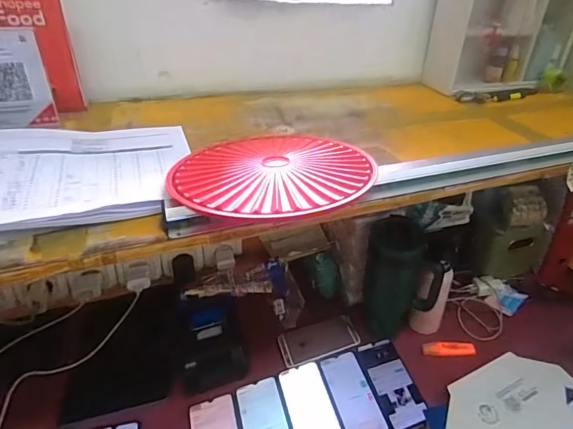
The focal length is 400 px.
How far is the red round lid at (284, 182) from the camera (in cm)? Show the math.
Opposite edges: (166, 177), (377, 177)
True span ≈ 26.6 cm
Span in the image = 377 - 166 = 211 px
Distance = focal length * true span / span in the image = 400 * 26.6 / 211 = 50.4 cm
